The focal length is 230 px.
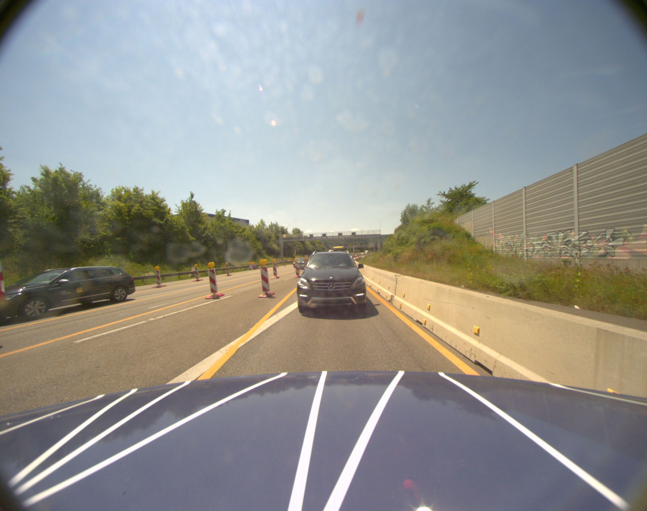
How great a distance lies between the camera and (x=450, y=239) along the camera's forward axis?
23450 millimetres

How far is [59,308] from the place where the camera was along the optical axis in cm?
805

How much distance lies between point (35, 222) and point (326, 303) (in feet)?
88.2

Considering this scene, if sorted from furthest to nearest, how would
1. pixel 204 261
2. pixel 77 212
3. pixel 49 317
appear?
pixel 204 261 > pixel 77 212 > pixel 49 317

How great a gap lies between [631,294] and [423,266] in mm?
11447

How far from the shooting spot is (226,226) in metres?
41.9

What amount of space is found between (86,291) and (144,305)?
6.37ft

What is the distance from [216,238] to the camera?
44.0m

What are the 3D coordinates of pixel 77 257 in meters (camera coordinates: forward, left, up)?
(20.92, 22.76, 0.04)

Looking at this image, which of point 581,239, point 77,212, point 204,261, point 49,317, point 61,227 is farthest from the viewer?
point 204,261

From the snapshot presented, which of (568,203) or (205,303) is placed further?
(568,203)

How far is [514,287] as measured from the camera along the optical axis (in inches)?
301

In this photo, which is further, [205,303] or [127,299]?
[127,299]

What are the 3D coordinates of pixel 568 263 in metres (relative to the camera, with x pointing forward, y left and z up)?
(12.60, -13.54, -0.28)

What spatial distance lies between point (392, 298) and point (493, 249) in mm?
17563

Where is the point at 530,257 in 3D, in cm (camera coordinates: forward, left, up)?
(1558, -1411, 6)

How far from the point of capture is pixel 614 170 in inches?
400

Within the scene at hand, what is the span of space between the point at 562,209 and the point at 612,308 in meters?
10.7

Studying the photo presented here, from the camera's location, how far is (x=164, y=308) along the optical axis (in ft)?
28.3

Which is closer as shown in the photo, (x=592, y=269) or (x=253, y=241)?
(x=592, y=269)

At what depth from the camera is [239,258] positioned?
44.7m

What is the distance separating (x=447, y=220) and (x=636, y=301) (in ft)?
78.2

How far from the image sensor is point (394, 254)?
2678 cm
